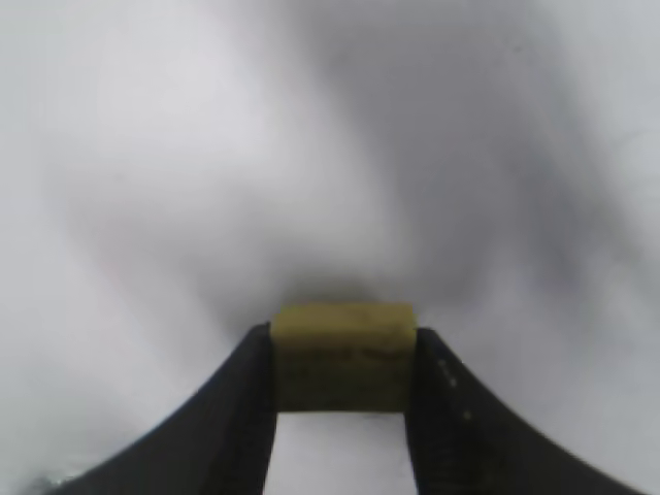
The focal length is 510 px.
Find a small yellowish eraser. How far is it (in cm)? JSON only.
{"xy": [342, 361], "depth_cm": 10.7}
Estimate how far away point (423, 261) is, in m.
0.148
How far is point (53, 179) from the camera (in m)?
0.140
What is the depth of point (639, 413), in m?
0.165
